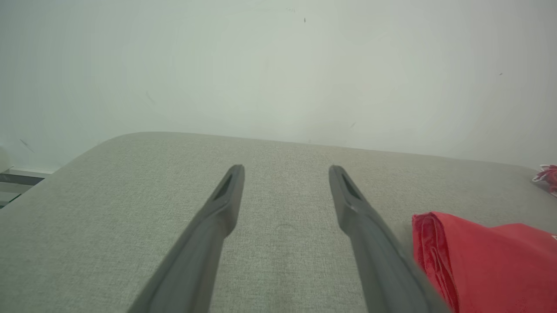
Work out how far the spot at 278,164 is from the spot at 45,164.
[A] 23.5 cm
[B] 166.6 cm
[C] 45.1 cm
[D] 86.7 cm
[D]
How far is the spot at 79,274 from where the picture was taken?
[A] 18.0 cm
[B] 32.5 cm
[A]
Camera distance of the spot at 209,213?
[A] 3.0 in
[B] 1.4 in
[A]
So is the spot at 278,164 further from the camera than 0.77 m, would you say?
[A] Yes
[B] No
[B]
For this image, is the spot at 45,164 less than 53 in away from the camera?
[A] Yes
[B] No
[A]
